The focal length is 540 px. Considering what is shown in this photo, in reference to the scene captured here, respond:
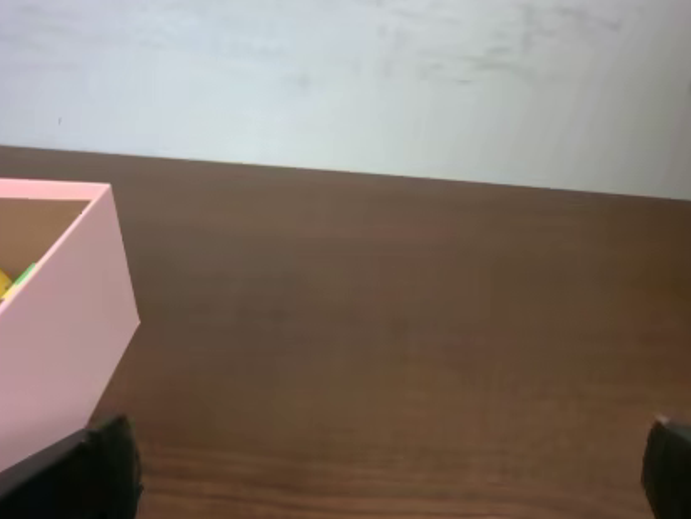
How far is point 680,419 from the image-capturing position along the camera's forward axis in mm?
321

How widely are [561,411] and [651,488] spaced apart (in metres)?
0.25

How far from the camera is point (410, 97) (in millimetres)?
571

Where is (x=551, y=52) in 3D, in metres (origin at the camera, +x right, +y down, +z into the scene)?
(0.210, -0.211, 0.530)

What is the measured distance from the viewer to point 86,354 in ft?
1.02

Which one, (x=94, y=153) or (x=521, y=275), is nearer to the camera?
(x=521, y=275)

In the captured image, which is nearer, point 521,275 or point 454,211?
point 521,275

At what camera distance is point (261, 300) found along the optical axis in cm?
41.0

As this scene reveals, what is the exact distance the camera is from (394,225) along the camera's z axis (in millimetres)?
518

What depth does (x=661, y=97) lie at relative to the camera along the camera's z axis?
1.770 feet

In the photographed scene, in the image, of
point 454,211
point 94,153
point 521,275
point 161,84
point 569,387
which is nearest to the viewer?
point 569,387

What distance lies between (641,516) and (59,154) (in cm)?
63.7

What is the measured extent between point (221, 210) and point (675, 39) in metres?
0.48

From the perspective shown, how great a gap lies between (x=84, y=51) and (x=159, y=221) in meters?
0.22

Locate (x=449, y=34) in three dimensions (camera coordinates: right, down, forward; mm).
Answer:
(105, -226, 532)

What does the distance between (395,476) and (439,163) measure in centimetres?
40.0

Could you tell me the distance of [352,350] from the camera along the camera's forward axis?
1.205ft

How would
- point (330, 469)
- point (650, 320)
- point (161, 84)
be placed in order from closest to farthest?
point (330, 469), point (650, 320), point (161, 84)

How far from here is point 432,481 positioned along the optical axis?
0.927ft

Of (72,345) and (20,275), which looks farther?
(20,275)

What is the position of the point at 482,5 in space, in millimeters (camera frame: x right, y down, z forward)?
(135, -249, 514)

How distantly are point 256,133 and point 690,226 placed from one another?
1.577ft

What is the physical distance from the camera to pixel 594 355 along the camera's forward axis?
0.37 metres
